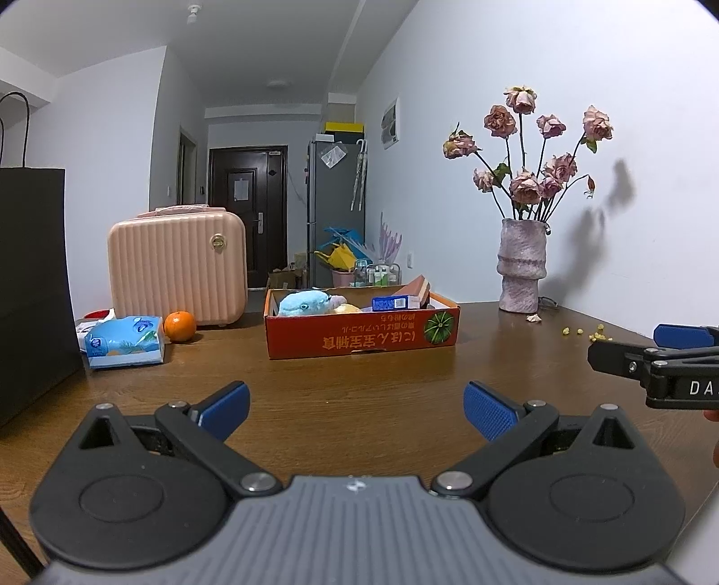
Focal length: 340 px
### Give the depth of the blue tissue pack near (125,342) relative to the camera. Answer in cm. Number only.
42.7

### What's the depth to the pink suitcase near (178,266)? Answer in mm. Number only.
599

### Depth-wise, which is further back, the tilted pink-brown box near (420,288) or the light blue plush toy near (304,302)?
tilted pink-brown box

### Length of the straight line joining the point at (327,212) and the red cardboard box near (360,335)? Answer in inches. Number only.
110.9

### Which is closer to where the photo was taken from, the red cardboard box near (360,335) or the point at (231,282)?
red cardboard box near (360,335)

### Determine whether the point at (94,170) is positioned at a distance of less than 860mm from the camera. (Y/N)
N

